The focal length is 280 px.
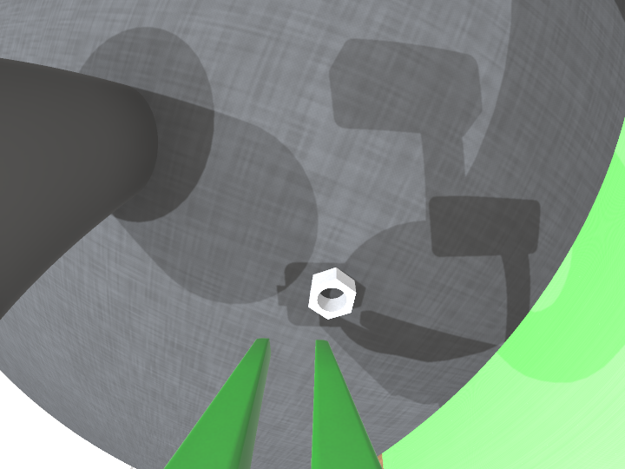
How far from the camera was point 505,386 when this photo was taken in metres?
0.34

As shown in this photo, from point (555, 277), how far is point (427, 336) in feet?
1.24

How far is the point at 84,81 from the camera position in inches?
2.50

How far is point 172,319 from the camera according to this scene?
0.482ft

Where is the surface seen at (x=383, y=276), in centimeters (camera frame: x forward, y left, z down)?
(12.7, -3.2, 1.9)

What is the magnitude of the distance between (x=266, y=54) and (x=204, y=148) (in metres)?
0.05

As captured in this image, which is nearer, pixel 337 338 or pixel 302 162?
pixel 302 162

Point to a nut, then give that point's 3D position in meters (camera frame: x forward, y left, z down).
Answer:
(336,303), at (0.129, -0.011, 0.032)

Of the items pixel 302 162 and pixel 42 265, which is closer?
pixel 42 265

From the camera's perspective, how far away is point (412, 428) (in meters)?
0.18

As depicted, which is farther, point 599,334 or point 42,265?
point 599,334

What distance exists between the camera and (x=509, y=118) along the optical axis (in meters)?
0.10

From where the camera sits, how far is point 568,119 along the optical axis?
0.09 metres

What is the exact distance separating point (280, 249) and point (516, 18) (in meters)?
0.15

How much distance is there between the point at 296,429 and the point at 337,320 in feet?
0.40

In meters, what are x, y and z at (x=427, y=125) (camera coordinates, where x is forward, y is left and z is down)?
(0.100, -0.045, -0.043)

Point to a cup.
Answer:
[63, 163]

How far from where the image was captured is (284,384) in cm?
16.2

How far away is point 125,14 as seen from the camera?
0.275 feet
